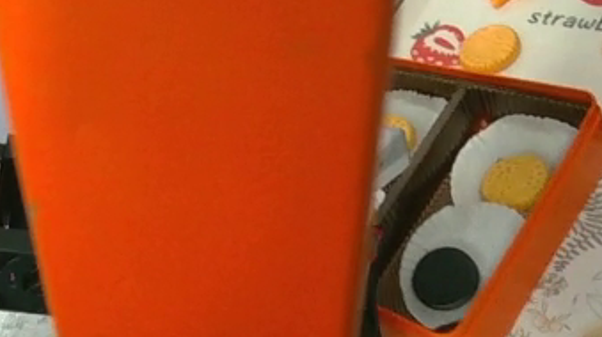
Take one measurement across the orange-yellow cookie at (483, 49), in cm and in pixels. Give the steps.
Real size ≈ 4.7 cm
Edges: (460, 49), (519, 49)
Size in pixels = 519 - 460 = 59 px
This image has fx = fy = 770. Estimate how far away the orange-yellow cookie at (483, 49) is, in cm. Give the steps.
Distance from the camera = focal length × real size / size in pixels = 770 × 4.7 / 59 = 61.3 cm
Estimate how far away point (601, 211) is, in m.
0.516
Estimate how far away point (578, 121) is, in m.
0.553
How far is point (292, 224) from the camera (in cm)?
6.2
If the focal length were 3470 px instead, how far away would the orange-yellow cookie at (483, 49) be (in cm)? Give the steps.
Distance from the camera = focal length × real size / size in pixels = 3470 × 4.7 / 59 = 276.4 cm
